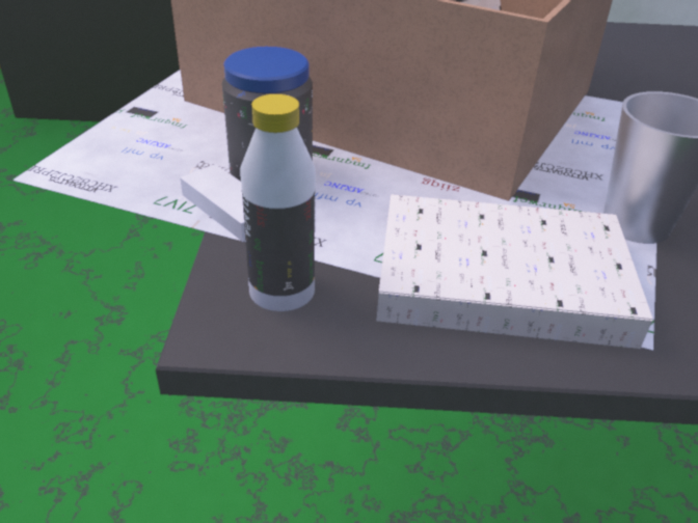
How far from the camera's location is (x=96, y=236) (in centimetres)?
211.5

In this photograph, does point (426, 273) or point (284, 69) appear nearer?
point (426, 273)

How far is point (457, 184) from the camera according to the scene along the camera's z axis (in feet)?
2.164

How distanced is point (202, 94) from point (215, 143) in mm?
93

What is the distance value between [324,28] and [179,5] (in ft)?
0.599

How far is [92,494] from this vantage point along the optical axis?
1.404m

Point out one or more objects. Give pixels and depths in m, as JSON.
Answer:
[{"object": "book", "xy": [511, 272], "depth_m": 0.509}, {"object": "cup", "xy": [661, 161], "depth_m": 0.536}, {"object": "block", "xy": [216, 197], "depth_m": 0.593}, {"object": "bottle", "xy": [278, 207], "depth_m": 0.451}]

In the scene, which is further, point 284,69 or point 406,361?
point 284,69

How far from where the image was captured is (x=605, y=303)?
48.5 centimetres

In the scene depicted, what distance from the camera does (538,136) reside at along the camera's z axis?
66.2 cm

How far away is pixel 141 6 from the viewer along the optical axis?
2.426 meters

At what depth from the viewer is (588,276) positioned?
0.508 meters

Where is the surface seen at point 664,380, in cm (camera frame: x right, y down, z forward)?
(21.9, 8.2, 46.7)

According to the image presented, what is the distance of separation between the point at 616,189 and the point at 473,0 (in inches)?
12.58

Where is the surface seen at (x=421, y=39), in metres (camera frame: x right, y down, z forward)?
(0.064, -0.197, 0.598)

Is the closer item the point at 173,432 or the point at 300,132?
the point at 300,132

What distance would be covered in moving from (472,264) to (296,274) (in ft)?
0.443

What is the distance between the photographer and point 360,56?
0.638 metres
